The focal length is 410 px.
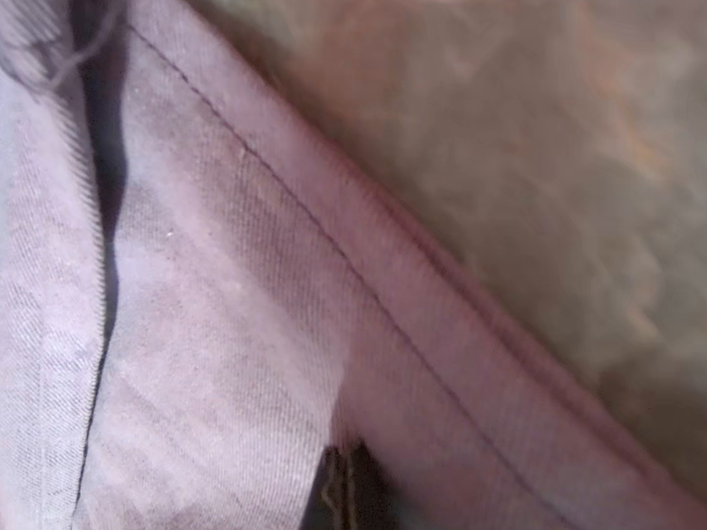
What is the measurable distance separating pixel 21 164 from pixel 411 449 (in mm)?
138

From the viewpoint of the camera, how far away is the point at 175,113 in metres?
0.090

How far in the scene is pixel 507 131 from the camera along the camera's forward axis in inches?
2.61

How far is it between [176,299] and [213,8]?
67 mm

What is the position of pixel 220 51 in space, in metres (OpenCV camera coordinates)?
(-0.028, -0.042, 0.084)

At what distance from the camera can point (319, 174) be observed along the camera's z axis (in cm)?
8.2

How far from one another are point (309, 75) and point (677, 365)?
0.255 ft

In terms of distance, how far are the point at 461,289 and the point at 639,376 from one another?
1.15 inches

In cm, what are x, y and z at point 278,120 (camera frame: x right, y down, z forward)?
(-1.6, -2.8, 8.3)

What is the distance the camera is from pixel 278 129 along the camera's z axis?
83mm

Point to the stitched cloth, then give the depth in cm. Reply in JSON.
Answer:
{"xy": [203, 264], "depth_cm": 9.9}

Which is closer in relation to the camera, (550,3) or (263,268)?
(550,3)

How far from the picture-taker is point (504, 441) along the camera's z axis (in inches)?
2.98

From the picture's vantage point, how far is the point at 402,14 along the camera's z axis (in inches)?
2.72

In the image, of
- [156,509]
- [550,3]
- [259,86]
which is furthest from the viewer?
[156,509]

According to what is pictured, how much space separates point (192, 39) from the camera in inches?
3.37

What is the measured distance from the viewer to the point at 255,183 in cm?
8.8

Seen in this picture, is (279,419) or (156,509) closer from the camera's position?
(279,419)
